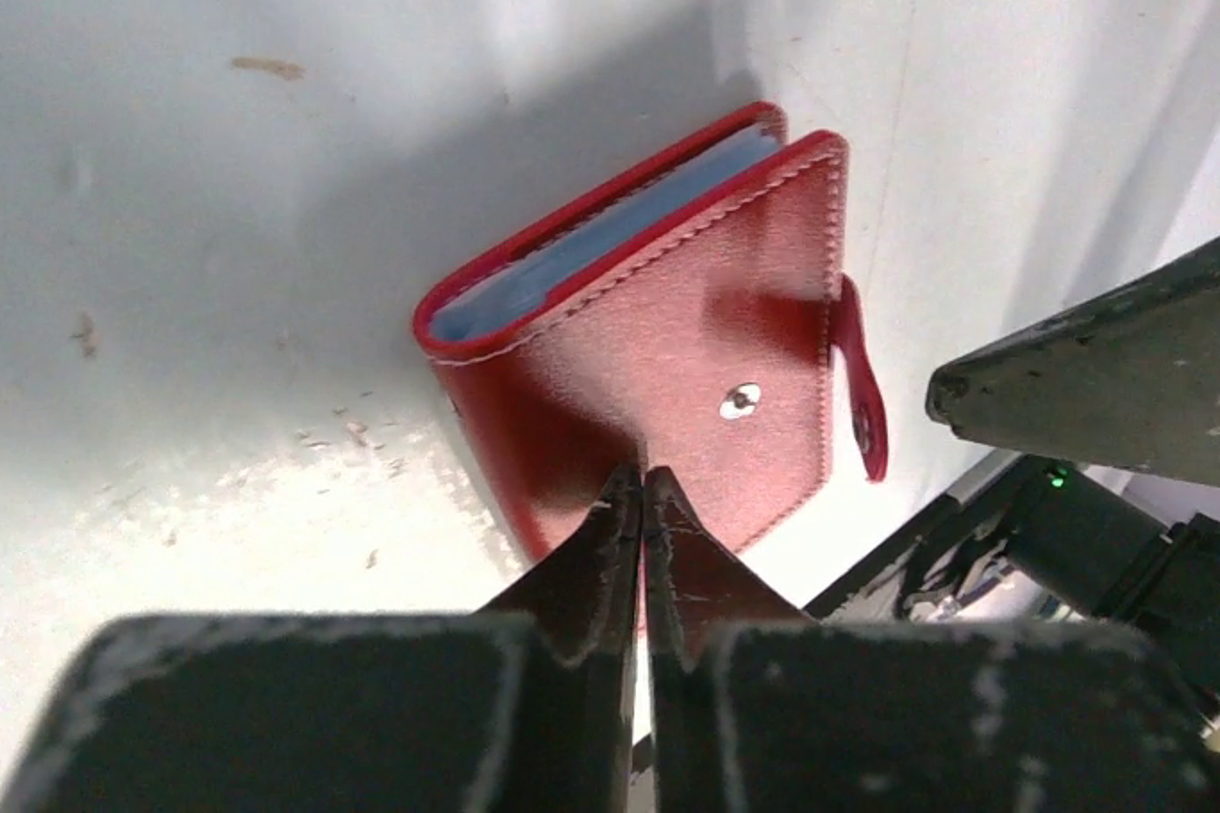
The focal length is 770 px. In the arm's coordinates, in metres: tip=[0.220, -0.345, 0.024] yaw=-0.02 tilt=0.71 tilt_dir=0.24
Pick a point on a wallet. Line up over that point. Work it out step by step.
Wallet: pixel (631, 338)
Where the gripper would land: (592, 439)
Gap right in the picture ~ -0.001 m
Gap up in the picture ~ 0.034 m
Picture right, in the arm's axes = (cos(yaw), sin(yaw)) = (cos(-0.02), sin(-0.02)) = (1.000, -0.020)
Picture up, in the arm's axes = (-sin(yaw), cos(yaw)) = (0.020, 1.000)
Move = gap right * picture right + gap up * picture up = -0.001 * (1.000, -0.020) + 0.034 * (0.020, 1.000) = (0.000, 0.034) m
New position = tip + move = (0.220, -0.345) + (0.000, 0.034) = (0.220, -0.311) m
Length of the move = sqrt(0.000**2 + 0.034**2) = 0.034 m
Lined up already (within 0.02 m)? 0.034 >= 0.02, so no
